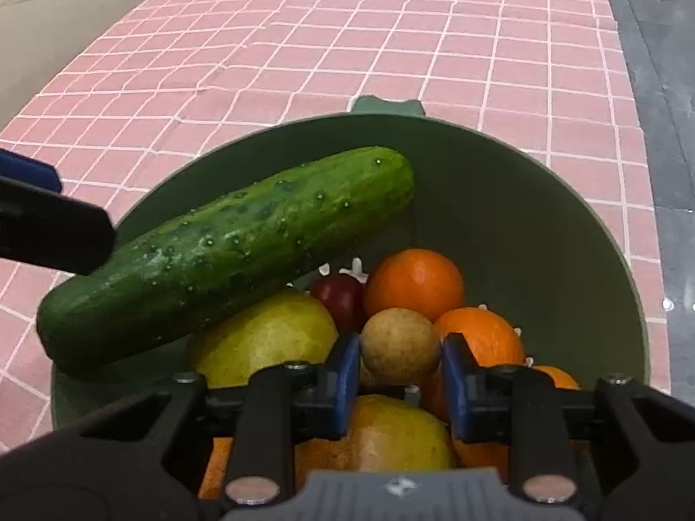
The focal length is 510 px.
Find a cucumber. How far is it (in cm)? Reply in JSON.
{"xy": [232, 252], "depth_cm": 15.5}
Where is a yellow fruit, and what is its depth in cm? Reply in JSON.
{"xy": [400, 343], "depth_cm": 14.4}
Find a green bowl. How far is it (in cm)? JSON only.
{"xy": [535, 255], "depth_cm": 19.6}
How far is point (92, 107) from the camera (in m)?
0.398
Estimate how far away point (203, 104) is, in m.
0.376
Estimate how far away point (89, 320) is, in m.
0.133
